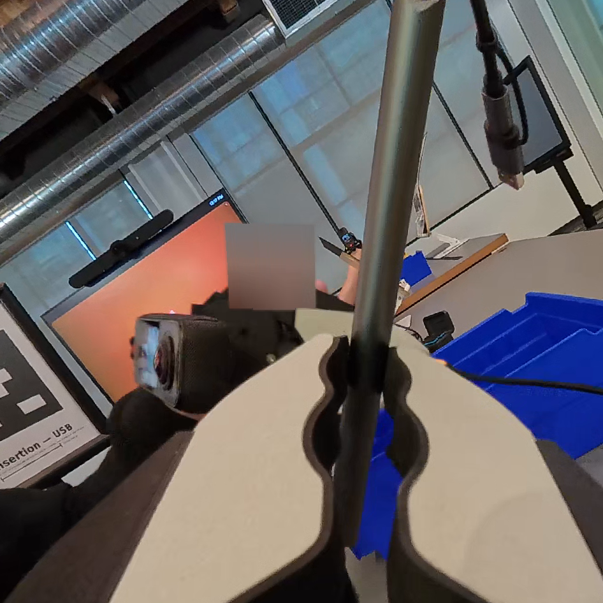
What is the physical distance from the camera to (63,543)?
73 mm

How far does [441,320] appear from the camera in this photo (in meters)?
0.976

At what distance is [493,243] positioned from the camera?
1903 mm

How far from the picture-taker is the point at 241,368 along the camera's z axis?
12.40 inches

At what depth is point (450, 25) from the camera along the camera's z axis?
5.206 m

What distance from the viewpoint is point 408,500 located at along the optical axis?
74mm

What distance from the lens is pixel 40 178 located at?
4.752 metres
